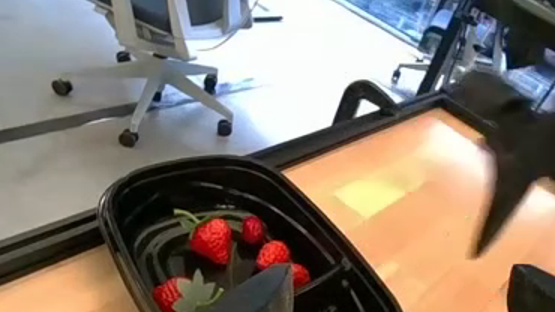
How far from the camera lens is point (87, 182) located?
5.643 feet

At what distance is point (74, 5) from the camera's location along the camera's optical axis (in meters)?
2.810

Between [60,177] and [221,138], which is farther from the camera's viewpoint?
[221,138]

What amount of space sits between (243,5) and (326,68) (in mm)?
1048

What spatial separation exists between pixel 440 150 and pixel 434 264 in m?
0.240

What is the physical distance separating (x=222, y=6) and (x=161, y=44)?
282 mm

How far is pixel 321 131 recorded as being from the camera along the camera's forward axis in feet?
1.890

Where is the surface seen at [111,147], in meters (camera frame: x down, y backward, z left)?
(-0.024, -1.896, 0.596)

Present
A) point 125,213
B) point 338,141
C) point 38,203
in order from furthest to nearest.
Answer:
point 38,203 → point 338,141 → point 125,213

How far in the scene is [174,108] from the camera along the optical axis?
2218mm

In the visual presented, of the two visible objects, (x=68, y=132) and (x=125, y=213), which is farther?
(x=68, y=132)

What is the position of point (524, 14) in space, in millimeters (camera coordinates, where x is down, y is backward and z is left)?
(-301, -989, -521)

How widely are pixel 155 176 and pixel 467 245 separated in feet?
1.037

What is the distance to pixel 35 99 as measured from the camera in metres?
2.038

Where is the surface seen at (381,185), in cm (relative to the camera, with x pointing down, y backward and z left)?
(3.3, -53.9, -11.8)

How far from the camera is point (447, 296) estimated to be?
0.414m

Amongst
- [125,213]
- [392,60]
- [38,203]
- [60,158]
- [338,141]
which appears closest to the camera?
[125,213]

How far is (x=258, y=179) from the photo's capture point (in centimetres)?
41.2

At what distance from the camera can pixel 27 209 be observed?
1.555 metres

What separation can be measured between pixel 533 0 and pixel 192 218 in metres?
0.913

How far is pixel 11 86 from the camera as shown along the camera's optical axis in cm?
207.2

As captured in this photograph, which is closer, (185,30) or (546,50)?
(546,50)

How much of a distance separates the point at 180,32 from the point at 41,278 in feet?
4.931
